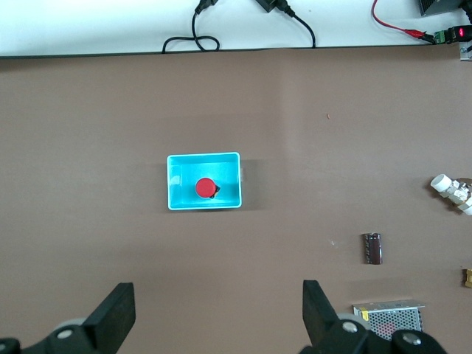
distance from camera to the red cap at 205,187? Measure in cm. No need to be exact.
55 cm
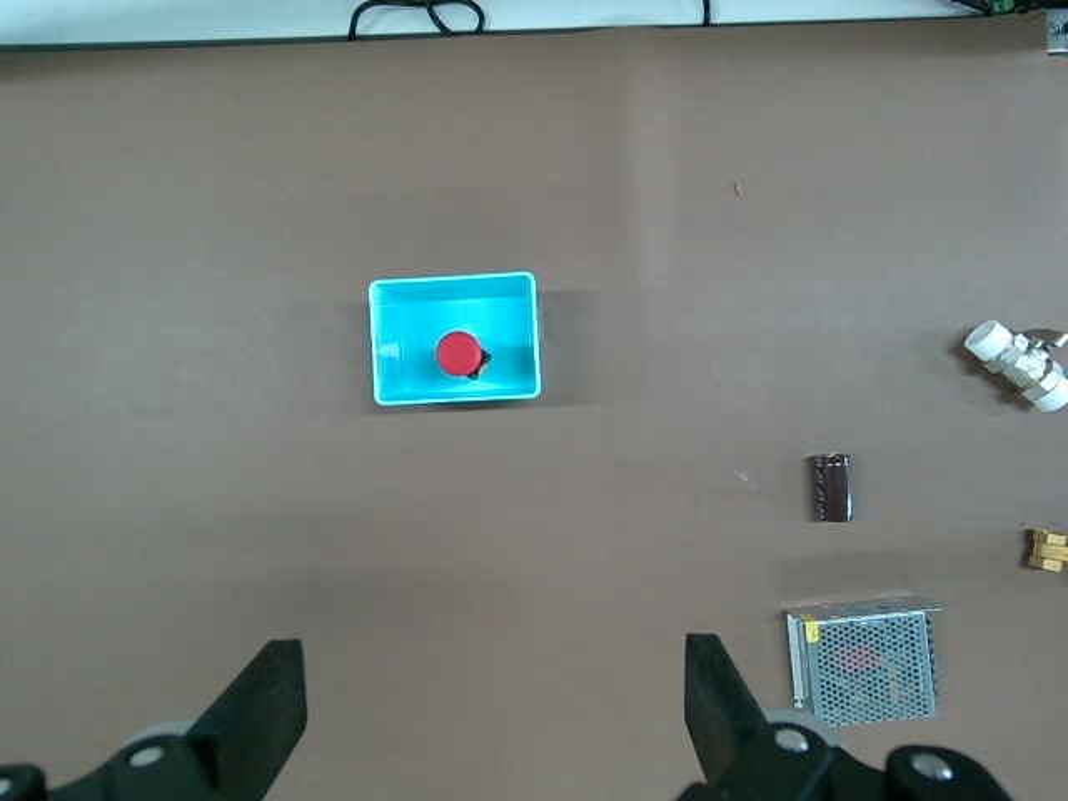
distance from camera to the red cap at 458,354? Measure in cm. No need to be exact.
54 cm
